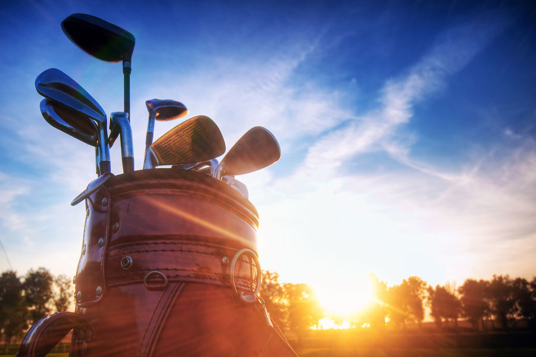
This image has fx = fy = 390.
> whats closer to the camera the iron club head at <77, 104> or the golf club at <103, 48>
The iron club head.
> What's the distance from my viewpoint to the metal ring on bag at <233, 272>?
About 419 millimetres.
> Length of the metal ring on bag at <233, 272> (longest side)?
About 60 millimetres.
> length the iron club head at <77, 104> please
About 150 millimetres.
